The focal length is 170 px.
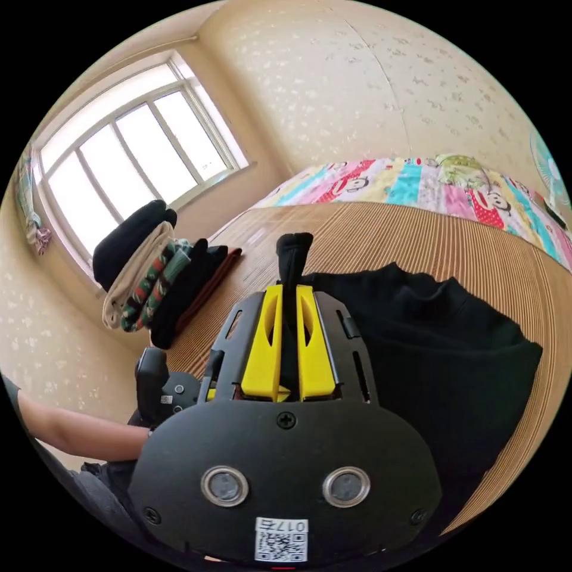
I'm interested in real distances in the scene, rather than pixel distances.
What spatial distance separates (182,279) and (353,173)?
108.5cm

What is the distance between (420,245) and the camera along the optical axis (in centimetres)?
32.7

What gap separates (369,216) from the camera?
0.479 meters

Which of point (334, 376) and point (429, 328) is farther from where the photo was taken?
point (429, 328)

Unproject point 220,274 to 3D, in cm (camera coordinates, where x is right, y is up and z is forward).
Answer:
(-24.0, 6.9, 58.3)

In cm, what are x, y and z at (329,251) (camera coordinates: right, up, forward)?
(11.9, 11.5, 44.2)

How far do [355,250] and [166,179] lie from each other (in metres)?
1.917

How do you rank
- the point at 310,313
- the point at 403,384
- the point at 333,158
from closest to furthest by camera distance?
the point at 310,313
the point at 403,384
the point at 333,158

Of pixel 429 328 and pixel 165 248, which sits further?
pixel 165 248

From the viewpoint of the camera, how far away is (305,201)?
31.31 inches

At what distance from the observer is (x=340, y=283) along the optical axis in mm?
335

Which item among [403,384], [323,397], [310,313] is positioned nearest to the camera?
[323,397]

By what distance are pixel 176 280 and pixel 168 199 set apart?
149.4 cm

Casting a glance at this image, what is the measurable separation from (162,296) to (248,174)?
1648mm

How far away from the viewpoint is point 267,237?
66.4 centimetres

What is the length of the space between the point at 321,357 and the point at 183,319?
54.1cm

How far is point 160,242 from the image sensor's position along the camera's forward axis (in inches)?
17.84

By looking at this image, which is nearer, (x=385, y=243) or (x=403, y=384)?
(x=403, y=384)

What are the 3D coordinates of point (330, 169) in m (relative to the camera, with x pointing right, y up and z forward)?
(0.361, 0.987, 1.101)

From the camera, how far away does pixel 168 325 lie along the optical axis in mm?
443

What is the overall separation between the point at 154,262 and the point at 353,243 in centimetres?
61.0

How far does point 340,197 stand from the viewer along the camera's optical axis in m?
0.666

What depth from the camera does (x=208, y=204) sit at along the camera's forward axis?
134.0 centimetres
